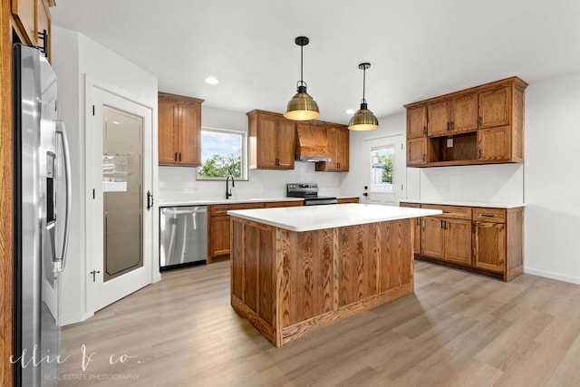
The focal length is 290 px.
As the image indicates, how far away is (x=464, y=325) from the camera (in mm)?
2420

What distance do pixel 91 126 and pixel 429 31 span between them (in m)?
3.13

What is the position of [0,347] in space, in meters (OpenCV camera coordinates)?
(-1.09, 0.58, 1.09)

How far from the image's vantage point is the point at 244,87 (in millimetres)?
3947

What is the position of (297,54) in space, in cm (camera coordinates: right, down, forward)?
(8, -141, 297)

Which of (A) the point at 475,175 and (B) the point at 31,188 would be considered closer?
(B) the point at 31,188

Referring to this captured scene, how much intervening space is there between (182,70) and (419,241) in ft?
13.2

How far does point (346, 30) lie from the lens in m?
2.50

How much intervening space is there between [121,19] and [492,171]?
4.72 meters

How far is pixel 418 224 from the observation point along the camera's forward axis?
4.44m

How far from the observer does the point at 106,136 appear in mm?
2865

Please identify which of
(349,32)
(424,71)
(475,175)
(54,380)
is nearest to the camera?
(54,380)

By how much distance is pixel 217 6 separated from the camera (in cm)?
219

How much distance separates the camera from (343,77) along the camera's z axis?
3580 millimetres

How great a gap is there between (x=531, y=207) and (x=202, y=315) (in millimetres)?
4225

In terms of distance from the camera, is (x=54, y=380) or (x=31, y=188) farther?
(x=54, y=380)

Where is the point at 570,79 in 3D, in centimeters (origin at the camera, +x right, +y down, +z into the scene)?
(338, -138, 351)

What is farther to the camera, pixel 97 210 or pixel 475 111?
pixel 475 111

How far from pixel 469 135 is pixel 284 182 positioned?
3261mm

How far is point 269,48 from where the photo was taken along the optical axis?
2.83 meters

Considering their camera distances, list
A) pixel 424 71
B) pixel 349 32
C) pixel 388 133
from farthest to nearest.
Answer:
pixel 388 133, pixel 424 71, pixel 349 32

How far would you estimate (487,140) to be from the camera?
381cm

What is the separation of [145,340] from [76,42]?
8.40 feet
